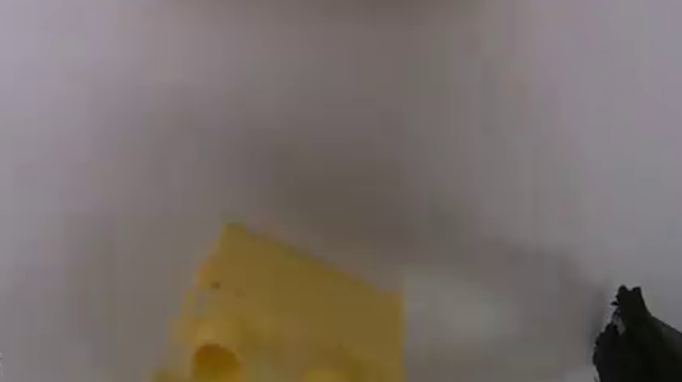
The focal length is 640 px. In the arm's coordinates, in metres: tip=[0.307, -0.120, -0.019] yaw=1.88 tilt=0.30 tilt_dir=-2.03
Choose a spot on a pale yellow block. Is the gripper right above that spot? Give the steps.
Pale yellow block: pixel (277, 371)
Where the gripper would land: (289, 345)
Offset right in the image ~ 0.000 m
Offset up in the image ~ 0.000 m
Image right, in the arm's axes = (cos(yaw), sin(yaw)) = (cos(1.88), sin(1.88)) = (-0.304, 0.953)
Image up, in the arm's axes = (-sin(yaw), cos(yaw)) = (-0.953, -0.304)
Move = offset right * image right + offset up * image up = 0.000 * (-0.304, 0.953) + 0.000 * (-0.953, -0.304) = (0.000, 0.000) m
Target = tip + move = (0.307, -0.120) + (0.000, 0.000) = (0.307, -0.120) m
Distance to move = sqrt(0.000**2 + 0.000**2) = 0.000 m
Lined up (within 0.02 m)? 0.000 < 0.02, so yes
